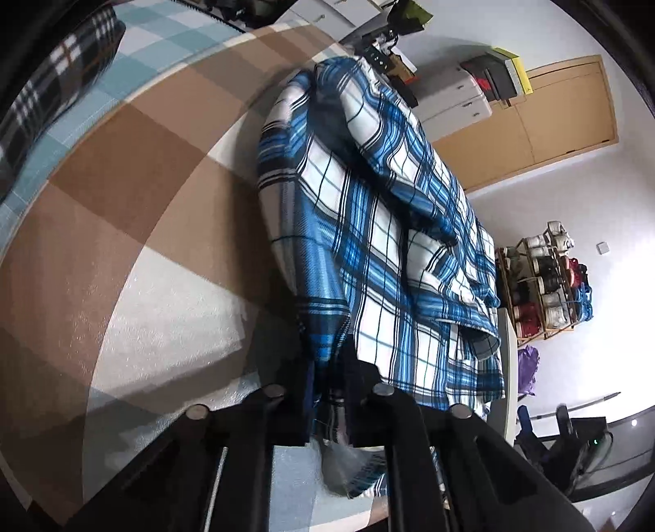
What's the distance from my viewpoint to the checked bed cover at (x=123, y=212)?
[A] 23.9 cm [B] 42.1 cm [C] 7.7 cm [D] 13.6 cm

[C] 7.7 cm

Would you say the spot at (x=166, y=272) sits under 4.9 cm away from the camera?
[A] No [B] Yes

[A] No

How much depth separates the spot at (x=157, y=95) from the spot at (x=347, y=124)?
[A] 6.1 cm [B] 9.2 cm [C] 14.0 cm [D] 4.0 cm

[A] 6.1 cm

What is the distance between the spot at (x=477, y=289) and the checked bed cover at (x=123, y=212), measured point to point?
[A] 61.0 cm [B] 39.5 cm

[B] 39.5 cm

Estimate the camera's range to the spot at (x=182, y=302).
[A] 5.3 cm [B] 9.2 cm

[B] 9.2 cm

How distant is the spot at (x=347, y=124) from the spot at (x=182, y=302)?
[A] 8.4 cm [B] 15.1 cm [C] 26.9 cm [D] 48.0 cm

[B] 15.1 cm

